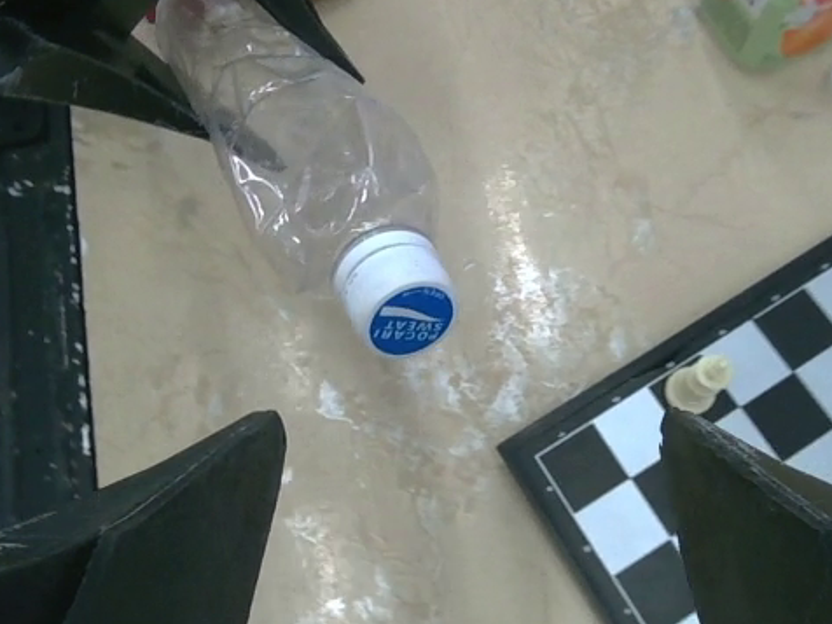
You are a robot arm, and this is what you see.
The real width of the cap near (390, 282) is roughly 28 mm.
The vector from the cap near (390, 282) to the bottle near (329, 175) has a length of 46 mm.
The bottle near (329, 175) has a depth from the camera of 203 mm.
